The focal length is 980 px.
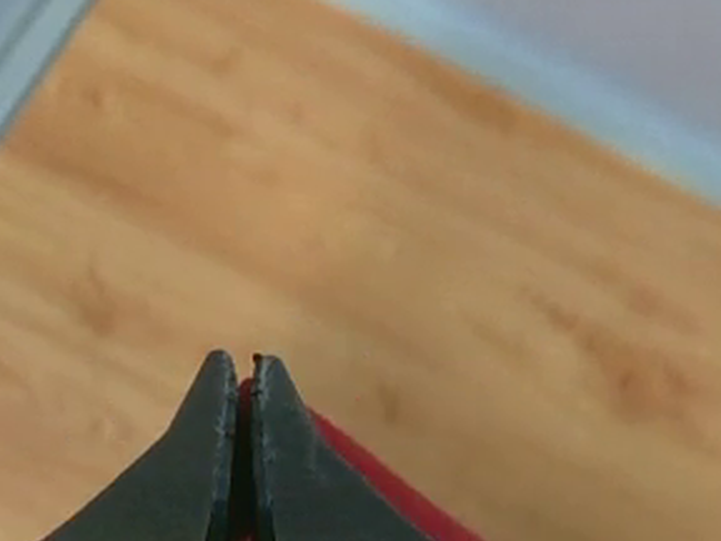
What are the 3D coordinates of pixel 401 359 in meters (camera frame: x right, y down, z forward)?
(0.024, 0.055, 0.617)

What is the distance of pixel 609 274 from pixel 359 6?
9.92 inches

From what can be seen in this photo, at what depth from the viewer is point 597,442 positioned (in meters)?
0.635

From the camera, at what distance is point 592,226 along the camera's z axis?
683 mm

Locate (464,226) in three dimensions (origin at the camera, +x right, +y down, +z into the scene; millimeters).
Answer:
(67, -29, 657)

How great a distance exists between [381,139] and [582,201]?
0.145 m

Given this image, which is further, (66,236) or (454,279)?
(454,279)

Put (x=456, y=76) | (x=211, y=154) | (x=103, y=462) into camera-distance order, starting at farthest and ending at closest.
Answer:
(x=456, y=76) > (x=211, y=154) > (x=103, y=462)

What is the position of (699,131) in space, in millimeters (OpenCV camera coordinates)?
(233, -97, 701)

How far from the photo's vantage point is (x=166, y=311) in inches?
23.04

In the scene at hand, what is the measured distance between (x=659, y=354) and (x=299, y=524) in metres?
0.616

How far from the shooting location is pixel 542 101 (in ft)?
2.310

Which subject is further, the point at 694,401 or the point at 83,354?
the point at 694,401

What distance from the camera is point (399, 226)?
0.645 m

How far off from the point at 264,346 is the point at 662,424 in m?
0.262

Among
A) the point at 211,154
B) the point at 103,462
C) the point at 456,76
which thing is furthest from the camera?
the point at 456,76

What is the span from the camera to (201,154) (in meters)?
0.623

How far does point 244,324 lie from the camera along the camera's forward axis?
1.956ft

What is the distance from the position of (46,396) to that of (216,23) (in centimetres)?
27.6

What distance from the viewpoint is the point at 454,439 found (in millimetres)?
610

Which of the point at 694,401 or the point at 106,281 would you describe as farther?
the point at 694,401

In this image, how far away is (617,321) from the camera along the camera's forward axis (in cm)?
66.5

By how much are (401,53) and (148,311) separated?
10.13 inches
